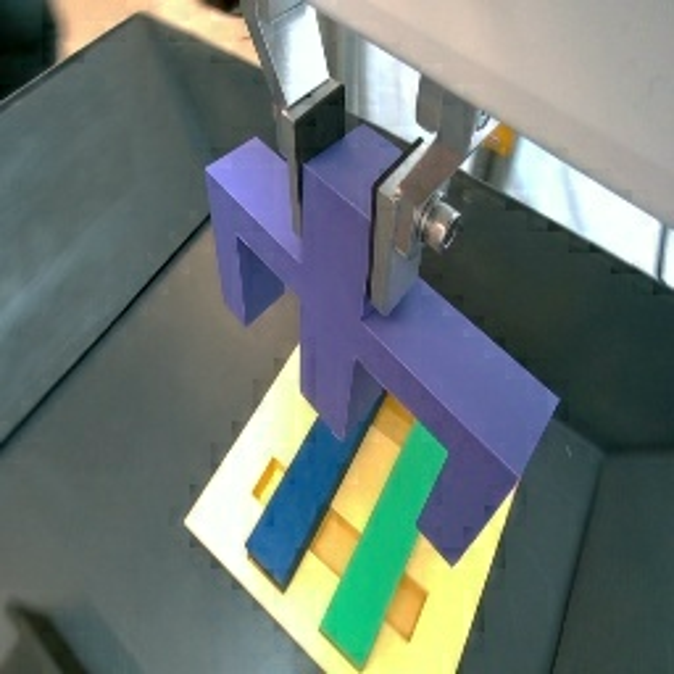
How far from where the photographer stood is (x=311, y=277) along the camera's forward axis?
0.160 metres

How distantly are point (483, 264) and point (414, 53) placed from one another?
1.242ft

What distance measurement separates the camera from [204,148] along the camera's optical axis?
577mm

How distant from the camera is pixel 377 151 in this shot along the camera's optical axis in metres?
0.141

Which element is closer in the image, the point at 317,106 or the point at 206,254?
the point at 317,106

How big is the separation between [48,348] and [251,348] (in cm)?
22.9

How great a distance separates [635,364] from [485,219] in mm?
170

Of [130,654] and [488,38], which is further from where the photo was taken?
[130,654]

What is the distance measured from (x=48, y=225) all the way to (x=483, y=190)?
1.574ft

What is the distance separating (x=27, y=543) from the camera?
39.6 cm

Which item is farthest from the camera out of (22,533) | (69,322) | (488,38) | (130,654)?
(69,322)

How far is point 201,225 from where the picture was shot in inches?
22.65

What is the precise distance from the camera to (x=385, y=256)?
12.4 centimetres

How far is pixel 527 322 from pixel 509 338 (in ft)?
0.084

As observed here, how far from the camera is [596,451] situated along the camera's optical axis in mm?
431

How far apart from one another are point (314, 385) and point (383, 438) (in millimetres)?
199

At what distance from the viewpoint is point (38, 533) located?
0.400 m

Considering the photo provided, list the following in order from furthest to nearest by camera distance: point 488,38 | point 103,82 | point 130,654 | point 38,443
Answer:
point 103,82, point 38,443, point 130,654, point 488,38

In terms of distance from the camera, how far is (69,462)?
43.1 cm

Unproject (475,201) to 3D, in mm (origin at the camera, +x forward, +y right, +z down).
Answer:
(405, 144, -100)

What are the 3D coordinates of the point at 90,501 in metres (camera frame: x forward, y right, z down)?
(0.413, -0.242, 0.126)

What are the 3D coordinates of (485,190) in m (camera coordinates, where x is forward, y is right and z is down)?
(0.396, 0.151, -0.106)

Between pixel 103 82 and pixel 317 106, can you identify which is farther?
pixel 103 82
